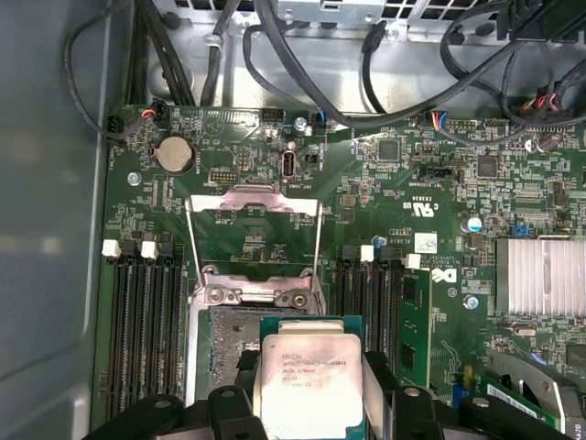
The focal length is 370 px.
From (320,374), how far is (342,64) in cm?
18.1

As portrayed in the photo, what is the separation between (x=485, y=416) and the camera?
100 mm

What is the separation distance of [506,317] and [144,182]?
0.727 feet

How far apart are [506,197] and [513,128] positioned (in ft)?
0.136

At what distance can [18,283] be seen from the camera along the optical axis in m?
0.147

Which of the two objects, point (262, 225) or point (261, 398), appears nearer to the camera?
point (261, 398)

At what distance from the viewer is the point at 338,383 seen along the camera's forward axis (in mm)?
155

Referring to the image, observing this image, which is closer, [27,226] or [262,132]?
[27,226]

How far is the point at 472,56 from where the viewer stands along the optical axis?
23.0 centimetres

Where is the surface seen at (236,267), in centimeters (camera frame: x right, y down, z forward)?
(-3.1, 2.4, 20.6)

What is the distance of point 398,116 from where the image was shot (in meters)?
0.204

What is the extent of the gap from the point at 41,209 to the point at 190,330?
96 millimetres

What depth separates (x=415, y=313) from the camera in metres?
0.182

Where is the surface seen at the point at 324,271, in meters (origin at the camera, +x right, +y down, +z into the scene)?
(0.019, 0.027, 0.206)

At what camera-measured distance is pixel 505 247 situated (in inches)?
7.83

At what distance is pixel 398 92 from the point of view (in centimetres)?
22.8
